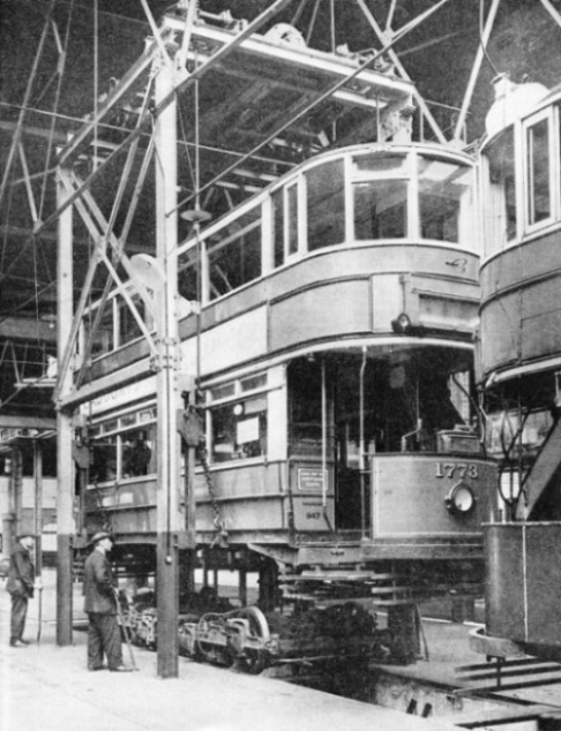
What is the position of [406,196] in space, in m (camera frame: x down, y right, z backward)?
(-1.83, 1.37, -10.64)

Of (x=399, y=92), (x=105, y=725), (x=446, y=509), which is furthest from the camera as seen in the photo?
(x=399, y=92)

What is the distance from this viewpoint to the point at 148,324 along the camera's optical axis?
15312mm

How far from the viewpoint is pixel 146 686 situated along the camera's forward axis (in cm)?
958

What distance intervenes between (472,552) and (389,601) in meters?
1.03

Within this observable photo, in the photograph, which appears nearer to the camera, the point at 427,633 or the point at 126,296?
the point at 126,296

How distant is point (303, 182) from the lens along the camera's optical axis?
432 inches

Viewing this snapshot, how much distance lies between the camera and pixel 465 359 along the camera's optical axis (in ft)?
35.8

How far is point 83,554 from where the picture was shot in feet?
56.6

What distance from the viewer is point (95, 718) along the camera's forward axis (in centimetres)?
798

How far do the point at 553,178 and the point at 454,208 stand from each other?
4.26m

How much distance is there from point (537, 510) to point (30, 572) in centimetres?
797

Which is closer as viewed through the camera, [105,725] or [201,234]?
[105,725]

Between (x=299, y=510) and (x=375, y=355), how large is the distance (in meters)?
1.91

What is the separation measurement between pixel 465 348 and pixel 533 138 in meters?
3.67

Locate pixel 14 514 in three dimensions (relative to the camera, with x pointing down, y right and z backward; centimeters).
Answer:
(365, -649, -2403)

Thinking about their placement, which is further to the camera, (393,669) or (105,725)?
(393,669)

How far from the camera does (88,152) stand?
15.3 metres

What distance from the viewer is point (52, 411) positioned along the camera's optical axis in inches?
922

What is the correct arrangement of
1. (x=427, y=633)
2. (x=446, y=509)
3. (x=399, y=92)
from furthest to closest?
1. (x=427, y=633)
2. (x=399, y=92)
3. (x=446, y=509)

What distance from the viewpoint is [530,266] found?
6.98 m

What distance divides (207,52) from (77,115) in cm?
473

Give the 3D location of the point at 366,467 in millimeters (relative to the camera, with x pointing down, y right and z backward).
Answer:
(1174, 988, -11312)
